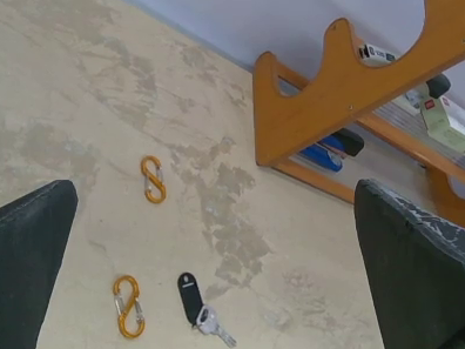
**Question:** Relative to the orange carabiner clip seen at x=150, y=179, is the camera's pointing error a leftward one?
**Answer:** No

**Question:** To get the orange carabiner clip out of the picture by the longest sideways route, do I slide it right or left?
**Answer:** Right

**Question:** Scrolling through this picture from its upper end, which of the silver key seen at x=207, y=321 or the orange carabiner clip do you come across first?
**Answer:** The orange carabiner clip

